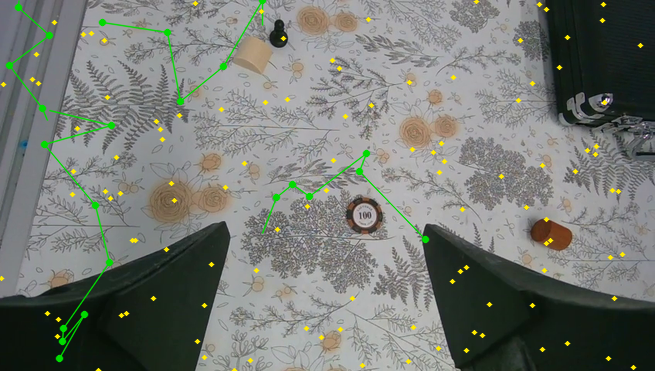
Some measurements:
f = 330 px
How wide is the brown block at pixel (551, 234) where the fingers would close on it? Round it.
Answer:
3 centimetres.
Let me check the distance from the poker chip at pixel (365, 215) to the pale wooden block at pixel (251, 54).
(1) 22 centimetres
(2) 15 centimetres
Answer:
1
